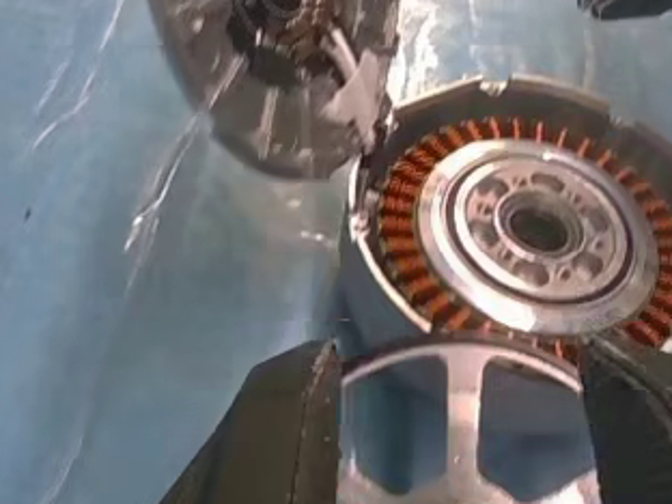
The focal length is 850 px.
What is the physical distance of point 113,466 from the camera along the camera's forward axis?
0.185 m

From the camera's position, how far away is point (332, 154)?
0.621ft

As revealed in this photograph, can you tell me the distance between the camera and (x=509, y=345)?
0.556 feet

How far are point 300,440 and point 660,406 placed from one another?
3.3 cm

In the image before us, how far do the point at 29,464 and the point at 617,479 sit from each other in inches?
5.52

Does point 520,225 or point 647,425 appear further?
point 520,225

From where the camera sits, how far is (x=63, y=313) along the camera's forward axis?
0.206m

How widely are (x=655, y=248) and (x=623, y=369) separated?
0.420 ft

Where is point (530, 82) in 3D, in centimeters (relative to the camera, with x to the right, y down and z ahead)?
(5.2, -4.4, 22.4)

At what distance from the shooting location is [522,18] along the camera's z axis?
0.301m

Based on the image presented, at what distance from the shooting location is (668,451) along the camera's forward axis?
72mm

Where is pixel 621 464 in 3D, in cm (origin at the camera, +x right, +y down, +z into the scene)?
(2.9, 2.1, 8.2)

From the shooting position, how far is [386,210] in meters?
0.201

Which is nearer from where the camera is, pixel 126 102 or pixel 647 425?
pixel 647 425

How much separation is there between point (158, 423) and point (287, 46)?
89 mm

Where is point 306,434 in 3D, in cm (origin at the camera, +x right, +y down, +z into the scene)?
(-0.2, 1.6, 7.5)

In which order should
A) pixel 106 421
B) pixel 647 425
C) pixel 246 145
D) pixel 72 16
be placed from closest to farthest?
pixel 647 425
pixel 246 145
pixel 106 421
pixel 72 16

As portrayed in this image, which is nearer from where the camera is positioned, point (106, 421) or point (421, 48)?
point (106, 421)

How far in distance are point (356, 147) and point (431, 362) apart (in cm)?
5.5

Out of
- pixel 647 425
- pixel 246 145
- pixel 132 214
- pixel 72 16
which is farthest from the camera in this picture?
pixel 72 16

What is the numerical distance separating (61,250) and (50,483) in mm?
62

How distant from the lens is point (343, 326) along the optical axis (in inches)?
8.39

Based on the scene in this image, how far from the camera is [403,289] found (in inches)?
7.47
